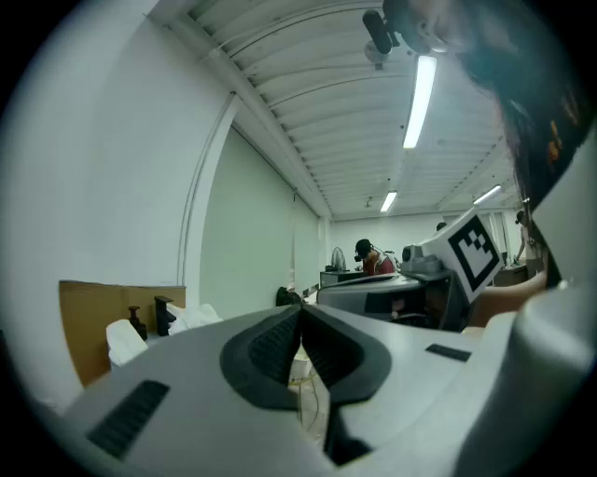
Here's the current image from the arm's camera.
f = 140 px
The spot at pixel [350, 159] and the spot at pixel [214, 181] differ in depth, and the closer of them is the spot at pixel [214, 181].
The spot at pixel [340, 131] appears at a camera distance of 1.7m.
Of the spot at pixel [367, 218] and the spot at pixel [343, 183], nearest the camera position is the spot at pixel [343, 183].
Relative to the camera, the spot at pixel [264, 194] sits at a depth of 1.7m.
The distance from the spot at pixel [336, 237] to the spot at pixel [343, 183] is 2.0m.
The estimated depth of the spot at pixel [336, 237] from the camera is 4.6m.
